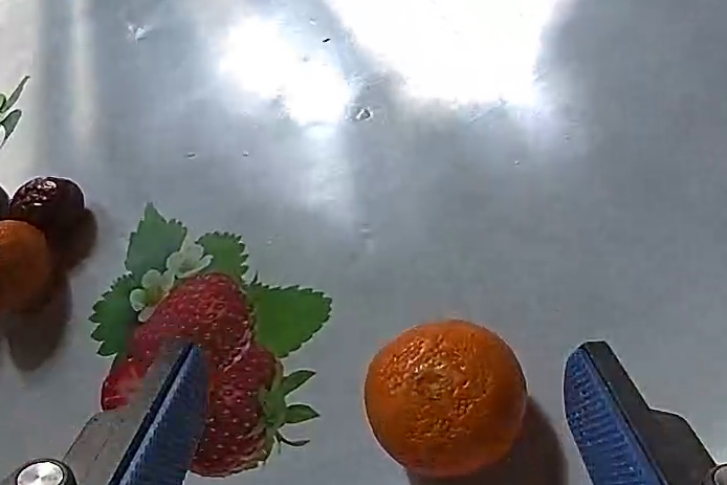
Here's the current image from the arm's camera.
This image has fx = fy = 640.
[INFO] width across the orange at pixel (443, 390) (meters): 0.032
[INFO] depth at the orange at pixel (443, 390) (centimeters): 11.7
